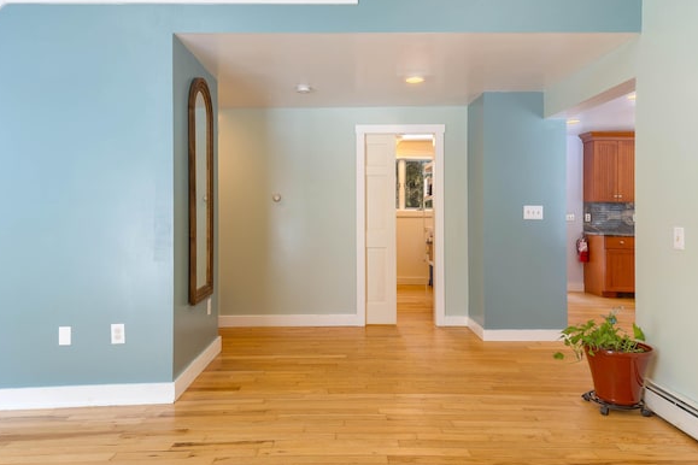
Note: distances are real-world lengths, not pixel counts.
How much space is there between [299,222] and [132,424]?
2.56m

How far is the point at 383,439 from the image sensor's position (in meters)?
2.41

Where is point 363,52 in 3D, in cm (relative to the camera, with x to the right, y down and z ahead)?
(9, -117, 310)

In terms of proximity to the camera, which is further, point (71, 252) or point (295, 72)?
point (295, 72)

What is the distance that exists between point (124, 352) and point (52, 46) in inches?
72.6

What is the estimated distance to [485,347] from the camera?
13.3 ft

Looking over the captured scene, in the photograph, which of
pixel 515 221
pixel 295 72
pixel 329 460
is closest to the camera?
pixel 329 460

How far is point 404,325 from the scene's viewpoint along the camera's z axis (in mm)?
4872

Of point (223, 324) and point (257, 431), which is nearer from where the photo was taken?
point (257, 431)

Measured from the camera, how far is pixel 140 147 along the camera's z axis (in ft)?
9.25

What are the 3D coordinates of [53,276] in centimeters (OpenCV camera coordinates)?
(-173, 26, 280)

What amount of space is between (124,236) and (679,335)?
10.3ft

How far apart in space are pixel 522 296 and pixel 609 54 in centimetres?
207

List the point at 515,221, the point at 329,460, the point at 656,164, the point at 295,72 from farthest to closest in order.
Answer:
the point at 515,221
the point at 295,72
the point at 656,164
the point at 329,460

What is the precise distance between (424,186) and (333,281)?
138 inches

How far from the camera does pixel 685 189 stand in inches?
98.7

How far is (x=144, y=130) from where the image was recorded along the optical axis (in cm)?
282

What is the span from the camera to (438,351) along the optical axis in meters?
3.94

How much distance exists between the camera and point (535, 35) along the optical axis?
288 centimetres

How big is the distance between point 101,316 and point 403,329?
2.78 metres

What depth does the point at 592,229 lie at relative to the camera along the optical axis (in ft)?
21.9

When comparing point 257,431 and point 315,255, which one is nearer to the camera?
point 257,431

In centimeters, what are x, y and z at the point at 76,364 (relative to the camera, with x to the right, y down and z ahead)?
(-160, 78, 283)
